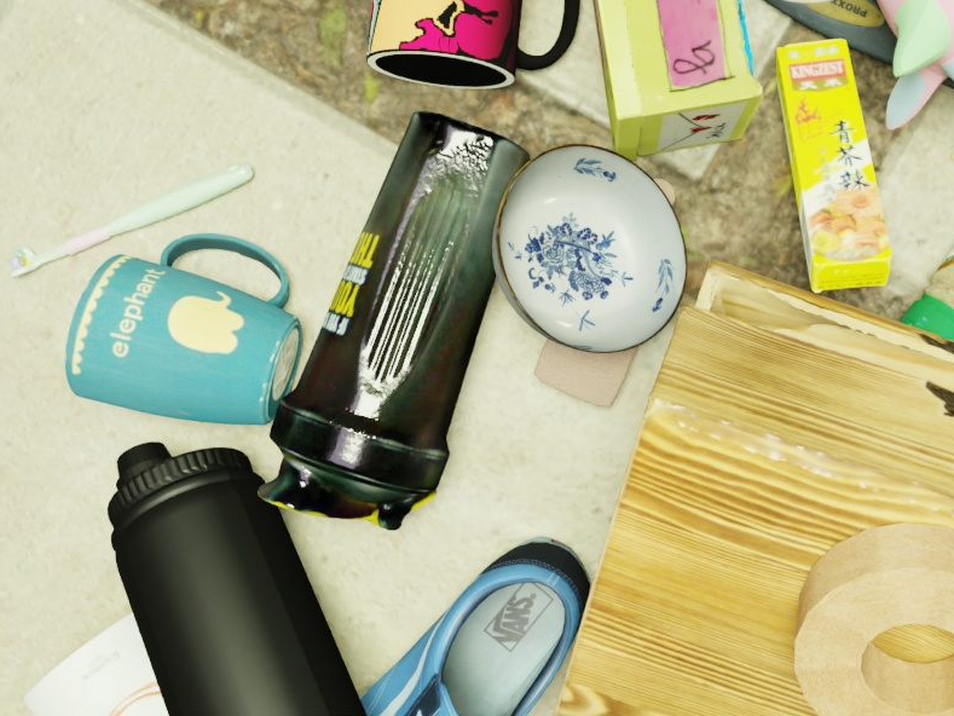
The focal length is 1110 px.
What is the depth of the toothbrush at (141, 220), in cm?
65.2
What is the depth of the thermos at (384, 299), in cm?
60.8
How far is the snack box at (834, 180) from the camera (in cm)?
59.9
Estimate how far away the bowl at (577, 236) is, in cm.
60.2
